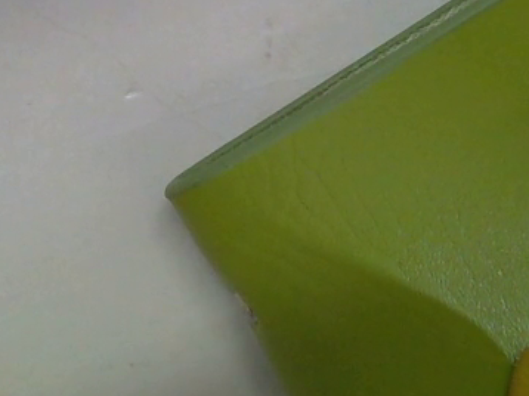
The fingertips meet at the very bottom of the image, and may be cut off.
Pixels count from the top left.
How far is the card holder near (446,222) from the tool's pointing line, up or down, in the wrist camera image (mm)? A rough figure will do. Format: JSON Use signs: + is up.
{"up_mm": 27}
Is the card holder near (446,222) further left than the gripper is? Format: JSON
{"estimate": false}
